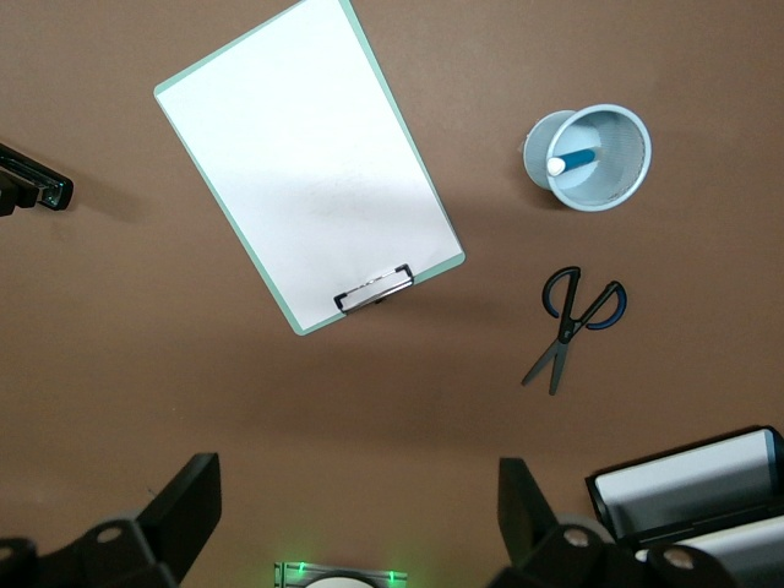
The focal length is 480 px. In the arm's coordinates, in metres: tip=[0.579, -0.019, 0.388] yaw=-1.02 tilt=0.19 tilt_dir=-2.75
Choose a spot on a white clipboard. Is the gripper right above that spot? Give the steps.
White clipboard: pixel (287, 119)
Spot straight below the gripper: (391, 246)
Offset right in the image ~ -0.109 m
Offset up in the image ~ 0.136 m
Image right, in the arm's axes = (cos(yaw), sin(yaw)) = (cos(-1.02), sin(-1.02)) = (0.523, -0.852)
Image up, in the arm's axes = (-sin(yaw), cos(yaw)) = (0.852, 0.523)
Move = offset right * image right + offset up * image up = -0.109 * (0.523, -0.852) + 0.136 * (0.852, 0.523) = (0.059, 0.164) m
Goal = tip + move = (0.579, -0.019) + (0.059, 0.164) = (0.638, 0.145) m
Distance to move = sqrt(0.059**2 + 0.164**2) = 0.174 m
Lined up (within 0.02 m)? 0.174 >= 0.02, so no
